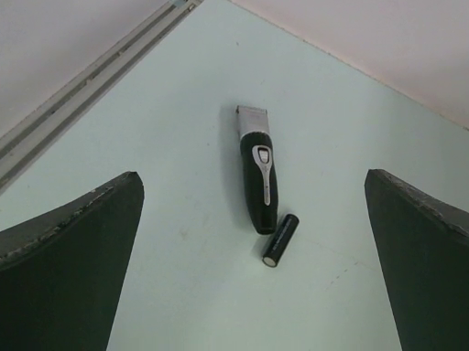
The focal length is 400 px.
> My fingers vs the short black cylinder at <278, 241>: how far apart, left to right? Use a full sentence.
Compared with the fingertips, the short black cylinder at <278, 241> sits off to the side by 1.0 in right.
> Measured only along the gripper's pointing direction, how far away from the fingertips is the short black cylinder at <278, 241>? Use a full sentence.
Only counting the approach direction, the short black cylinder at <278, 241> is forward of the fingertip plane by 4.1 in.
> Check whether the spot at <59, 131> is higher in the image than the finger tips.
Yes.
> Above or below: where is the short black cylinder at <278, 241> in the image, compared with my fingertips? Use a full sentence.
The short black cylinder at <278, 241> appears below the fingertips in the image.
